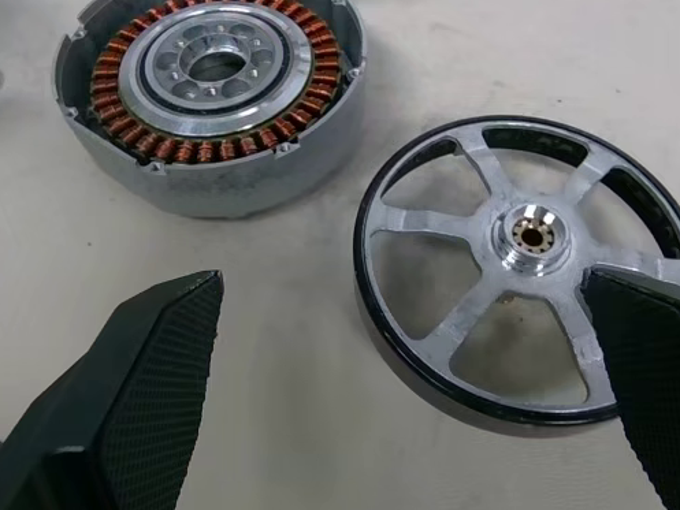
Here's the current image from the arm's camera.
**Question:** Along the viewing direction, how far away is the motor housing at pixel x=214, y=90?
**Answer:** 165 millimetres

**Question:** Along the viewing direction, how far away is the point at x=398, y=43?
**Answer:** 206 millimetres

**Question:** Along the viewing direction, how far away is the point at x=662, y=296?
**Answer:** 79 millimetres

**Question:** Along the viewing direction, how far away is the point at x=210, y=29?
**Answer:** 177 millimetres

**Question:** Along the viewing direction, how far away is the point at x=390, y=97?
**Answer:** 193 millimetres

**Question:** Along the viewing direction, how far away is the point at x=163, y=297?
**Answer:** 82 millimetres

